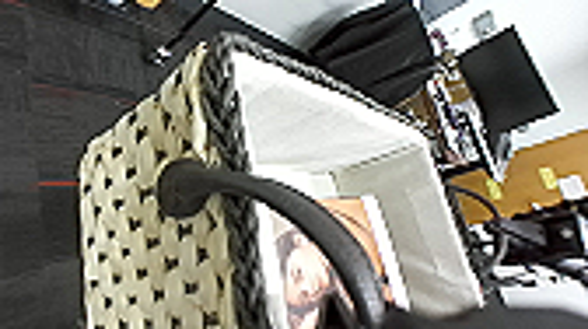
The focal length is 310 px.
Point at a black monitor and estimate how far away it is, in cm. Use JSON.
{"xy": [505, 82], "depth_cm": 182.7}
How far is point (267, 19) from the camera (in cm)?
180.3
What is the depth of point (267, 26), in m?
1.85
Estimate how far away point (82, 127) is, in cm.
101.6
